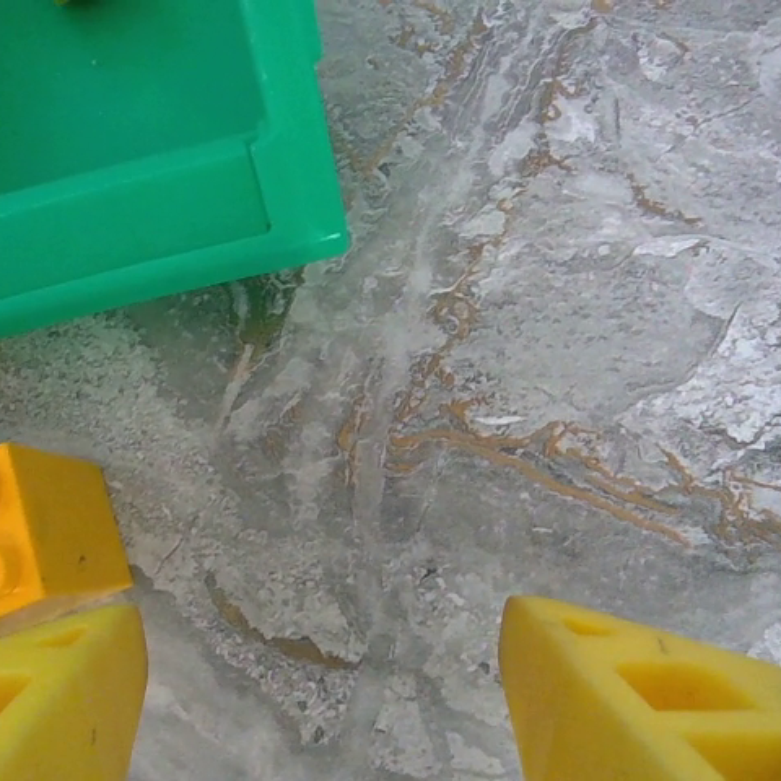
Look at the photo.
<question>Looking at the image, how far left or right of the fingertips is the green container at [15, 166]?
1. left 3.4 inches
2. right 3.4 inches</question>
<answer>1. left 3.4 inches</answer>
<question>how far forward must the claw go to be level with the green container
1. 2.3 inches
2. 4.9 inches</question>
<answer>2. 4.9 inches</answer>
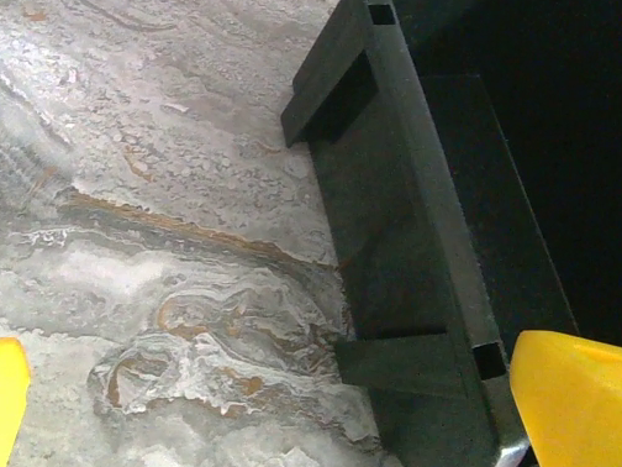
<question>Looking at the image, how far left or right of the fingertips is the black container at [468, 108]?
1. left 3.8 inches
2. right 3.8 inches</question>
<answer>2. right 3.8 inches</answer>
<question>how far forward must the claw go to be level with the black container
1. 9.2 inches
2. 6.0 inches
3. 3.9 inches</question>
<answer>2. 6.0 inches</answer>
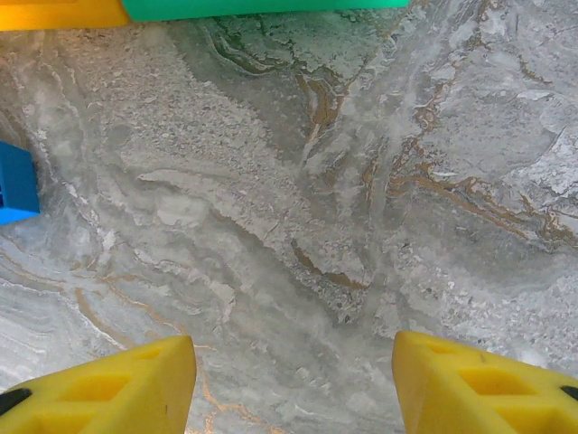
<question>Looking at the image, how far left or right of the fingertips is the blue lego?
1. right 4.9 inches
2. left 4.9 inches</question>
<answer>2. left 4.9 inches</answer>
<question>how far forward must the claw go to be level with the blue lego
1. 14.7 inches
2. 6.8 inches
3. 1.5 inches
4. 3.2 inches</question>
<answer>4. 3.2 inches</answer>
